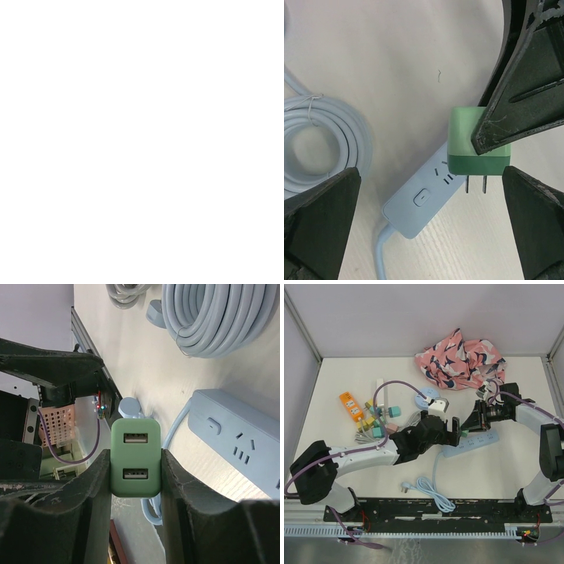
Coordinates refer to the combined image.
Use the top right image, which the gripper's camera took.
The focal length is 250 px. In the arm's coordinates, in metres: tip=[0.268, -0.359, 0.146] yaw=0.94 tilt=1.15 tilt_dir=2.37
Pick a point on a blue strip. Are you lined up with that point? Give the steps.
Blue strip: at (428, 189)
Where the gripper would land, going straight down: (395, 186)
Gap right in the picture ≈ 0.028 m
Gap up in the picture ≈ -0.004 m
Picture right, in the arm's axes = (cos(yaw), sin(yaw)) = (cos(0.94), sin(0.94)) = (0.590, 0.808)
Picture up, in the arm's axes = (-sin(yaw), cos(yaw)) = (-0.808, 0.590)
Move = gap right × picture right + gap up × picture up = 0.028 × (0.590, 0.808) + (-0.004) × (-0.808, 0.590) = (0.020, 0.020) m
Goal = tip + move = (0.268, -0.359) + (0.020, 0.020) = (0.288, -0.339) m
Distance to move = √(0.020² + 0.020²) = 0.028 m
Lined up (within 0.02 m)? 0.028 ≥ 0.02, so no
